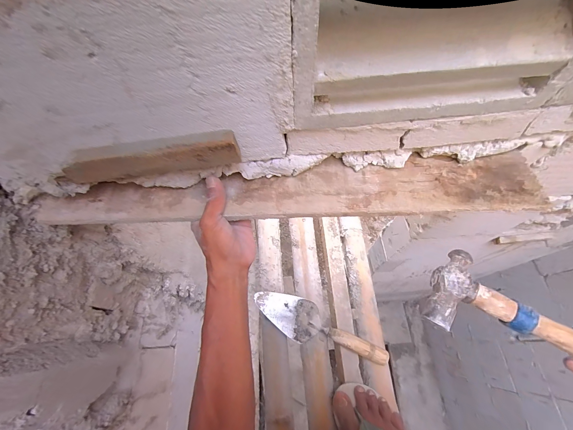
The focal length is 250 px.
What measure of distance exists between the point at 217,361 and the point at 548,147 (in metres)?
0.55

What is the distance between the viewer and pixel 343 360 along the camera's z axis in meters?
0.52

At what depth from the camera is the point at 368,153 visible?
36.7cm

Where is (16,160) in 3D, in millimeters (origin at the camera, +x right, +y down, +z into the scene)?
(-335, -68, 311)

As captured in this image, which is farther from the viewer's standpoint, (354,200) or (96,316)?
(96,316)

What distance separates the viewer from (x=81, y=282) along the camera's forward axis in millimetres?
465

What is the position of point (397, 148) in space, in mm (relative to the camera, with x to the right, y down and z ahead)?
(156, -94, 352)

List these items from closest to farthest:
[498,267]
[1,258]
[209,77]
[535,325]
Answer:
[209,77]
[535,325]
[1,258]
[498,267]

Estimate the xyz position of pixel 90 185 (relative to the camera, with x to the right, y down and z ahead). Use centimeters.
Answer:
(-27.3, -4.0, 35.0)

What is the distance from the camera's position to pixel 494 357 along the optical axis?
1.28 m

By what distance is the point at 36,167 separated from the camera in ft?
1.12

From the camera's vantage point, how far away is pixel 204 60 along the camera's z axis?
0.22 metres

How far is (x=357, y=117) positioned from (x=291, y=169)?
0.11 metres

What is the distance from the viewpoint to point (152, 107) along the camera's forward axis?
26.2 cm

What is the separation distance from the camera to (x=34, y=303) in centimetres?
38.1

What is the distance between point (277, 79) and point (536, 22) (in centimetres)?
25.8

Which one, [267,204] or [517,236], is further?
[517,236]

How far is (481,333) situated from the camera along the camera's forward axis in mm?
1364

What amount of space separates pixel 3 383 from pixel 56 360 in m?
0.08

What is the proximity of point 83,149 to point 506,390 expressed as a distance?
1.83 meters

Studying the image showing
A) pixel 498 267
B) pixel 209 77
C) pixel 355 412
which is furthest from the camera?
pixel 498 267

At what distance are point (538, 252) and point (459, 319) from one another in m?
0.70

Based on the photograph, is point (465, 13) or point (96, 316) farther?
point (96, 316)
